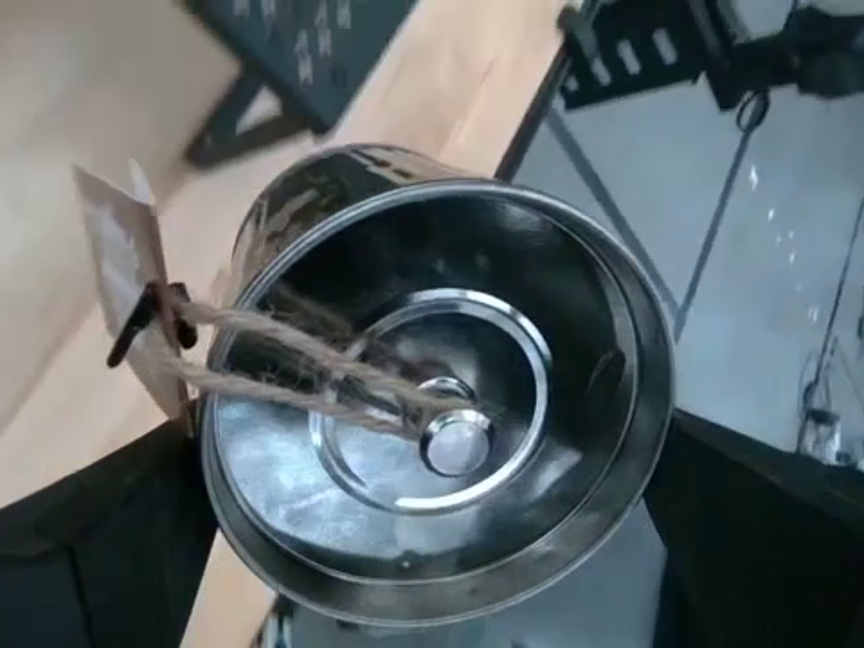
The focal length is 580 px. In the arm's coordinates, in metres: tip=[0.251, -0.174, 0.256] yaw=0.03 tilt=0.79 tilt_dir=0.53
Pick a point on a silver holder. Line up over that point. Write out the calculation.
Silver holder: at (432, 389)
Going straight down, the gripper lands at: (438, 431)
Error right in the picture ~ -0.012 m
Error up in the picture ~ 0.009 m
Picture right, in the arm's axes = (cos(yaw), sin(yaw)) = (cos(0.03), sin(0.03)) = (1.000, 0.030)
Picture up, in the arm's axes = (-sin(yaw), cos(yaw)) = (-0.030, 1.000)
Move = error right * picture right + error up * picture up = -0.012 * (1.000, 0.030) + 0.009 * (-0.030, 1.000) = (-0.012, 0.009) m
Goal = tip + move = (0.251, -0.174) + (-0.012, 0.009) = (0.239, -0.165) m
Length of the move = sqrt((-0.012)**2 + 0.009**2) = 0.015 m
Already lined up (within 0.02 m)? 0.015 < 0.02, so yes
